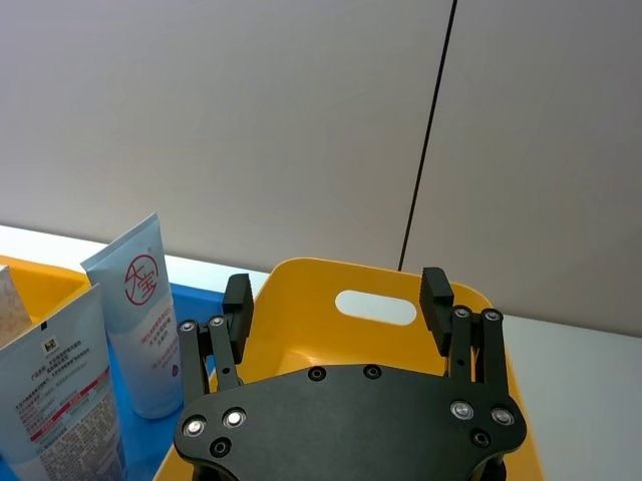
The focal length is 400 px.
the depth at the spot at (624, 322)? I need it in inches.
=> 20.2 in
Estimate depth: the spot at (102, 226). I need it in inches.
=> 22.8 in
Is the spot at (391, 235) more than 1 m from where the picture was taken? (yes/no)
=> No
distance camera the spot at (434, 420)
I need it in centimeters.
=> 10.1 cm
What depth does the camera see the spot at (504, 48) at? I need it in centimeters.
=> 37.6 cm
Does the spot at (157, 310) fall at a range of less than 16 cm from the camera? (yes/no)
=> No
